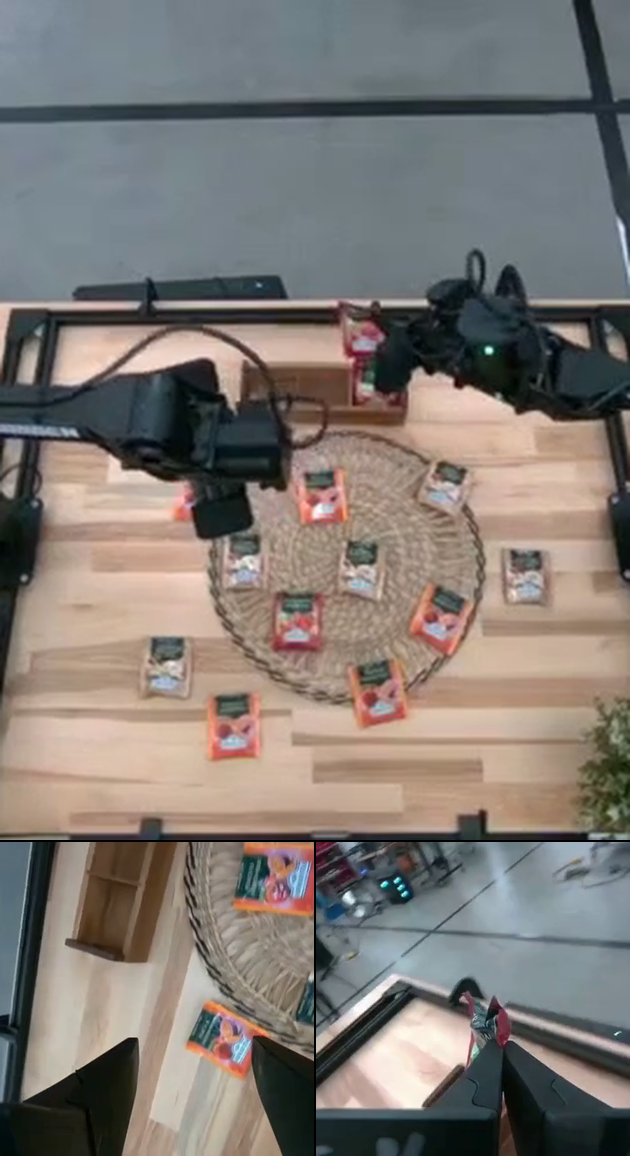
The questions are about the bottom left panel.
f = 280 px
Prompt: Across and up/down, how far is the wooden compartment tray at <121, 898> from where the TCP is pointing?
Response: left: 7.1 centimetres; up: 5.6 centimetres

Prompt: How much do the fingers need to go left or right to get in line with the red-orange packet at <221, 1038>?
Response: right: 4.6 centimetres

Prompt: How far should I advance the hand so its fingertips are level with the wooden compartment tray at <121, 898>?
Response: about 26.7 centimetres

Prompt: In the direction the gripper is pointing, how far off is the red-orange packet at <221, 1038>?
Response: about 19.0 centimetres

